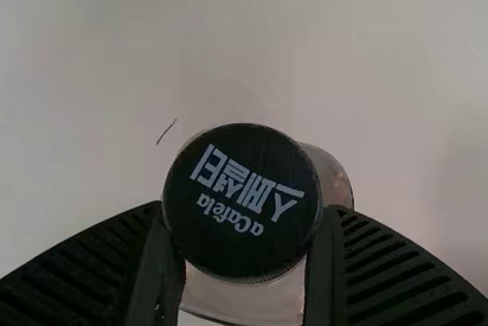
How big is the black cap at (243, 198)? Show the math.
Physical size ≈ 3.7 cm
Edges: (207, 271), (277, 131)
Size in pixels = √((277 − 207)² + (271 − 131)²) = 157 px
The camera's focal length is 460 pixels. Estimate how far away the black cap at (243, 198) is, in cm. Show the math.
Distance from the camera = focal length × physical size / size in pixels = 460 × 3.7 / 157 = 10.8 cm
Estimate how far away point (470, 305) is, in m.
0.084
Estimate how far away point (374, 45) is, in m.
0.340
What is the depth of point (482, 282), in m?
0.294
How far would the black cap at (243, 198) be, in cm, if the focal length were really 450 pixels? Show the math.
Distance from the camera = focal length × physical size / size in pixels = 450 × 3.7 / 157 = 10.6 cm
